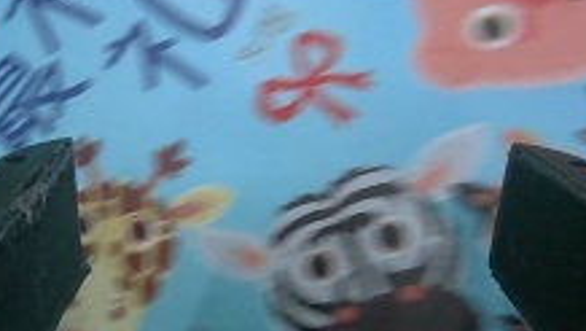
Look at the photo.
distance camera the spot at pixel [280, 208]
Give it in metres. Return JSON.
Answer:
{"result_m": 0.134}
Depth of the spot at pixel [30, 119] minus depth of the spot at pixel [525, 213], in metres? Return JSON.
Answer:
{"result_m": 0.056}
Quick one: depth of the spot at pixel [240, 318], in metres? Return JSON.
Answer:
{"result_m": 0.129}
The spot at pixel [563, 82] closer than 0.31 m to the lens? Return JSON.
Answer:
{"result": true}
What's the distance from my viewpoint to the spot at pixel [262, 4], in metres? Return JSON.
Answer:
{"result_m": 0.147}
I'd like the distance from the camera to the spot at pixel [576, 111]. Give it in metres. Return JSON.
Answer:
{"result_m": 0.132}
